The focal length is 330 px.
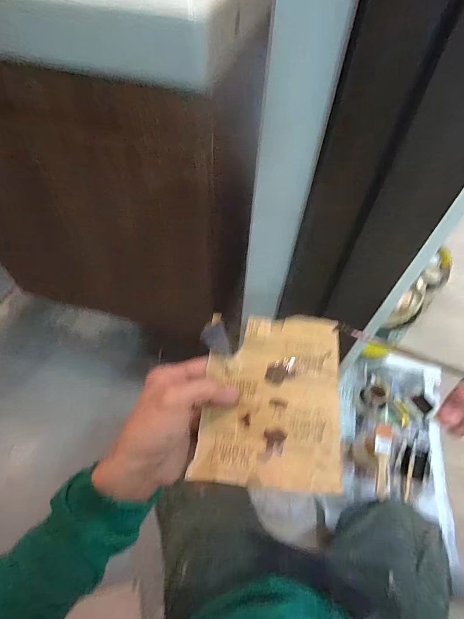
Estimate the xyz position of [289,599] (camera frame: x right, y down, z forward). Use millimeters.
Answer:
(74, 369, 407)

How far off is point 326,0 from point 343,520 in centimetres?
84.2

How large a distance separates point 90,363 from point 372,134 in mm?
1021

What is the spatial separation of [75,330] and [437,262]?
1.233 metres

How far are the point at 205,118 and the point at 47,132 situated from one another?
9.28 inches

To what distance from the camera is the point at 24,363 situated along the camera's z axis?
949mm

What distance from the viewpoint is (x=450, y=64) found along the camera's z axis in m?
0.189

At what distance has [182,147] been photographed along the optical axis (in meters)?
0.452

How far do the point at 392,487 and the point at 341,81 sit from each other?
90.7 cm

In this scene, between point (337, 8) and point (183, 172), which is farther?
point (183, 172)

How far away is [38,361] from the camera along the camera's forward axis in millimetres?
972

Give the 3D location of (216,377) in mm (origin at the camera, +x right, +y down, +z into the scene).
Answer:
(-14, 62, 296)

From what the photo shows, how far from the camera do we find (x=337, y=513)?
0.748m

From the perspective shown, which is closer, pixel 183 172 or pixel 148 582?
pixel 183 172

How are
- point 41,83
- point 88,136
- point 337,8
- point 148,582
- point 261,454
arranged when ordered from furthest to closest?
1. point 148,582
2. point 88,136
3. point 41,83
4. point 261,454
5. point 337,8

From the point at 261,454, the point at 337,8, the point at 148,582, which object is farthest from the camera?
the point at 148,582

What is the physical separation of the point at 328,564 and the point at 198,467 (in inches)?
16.99

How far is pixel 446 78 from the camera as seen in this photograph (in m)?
0.194

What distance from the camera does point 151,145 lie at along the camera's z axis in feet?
1.527

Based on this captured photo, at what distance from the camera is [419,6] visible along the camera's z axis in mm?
184

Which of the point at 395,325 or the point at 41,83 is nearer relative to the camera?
the point at 41,83

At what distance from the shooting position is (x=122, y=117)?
44.9 centimetres

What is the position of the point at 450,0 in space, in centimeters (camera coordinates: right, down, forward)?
(11.5, -16.1, 17.4)
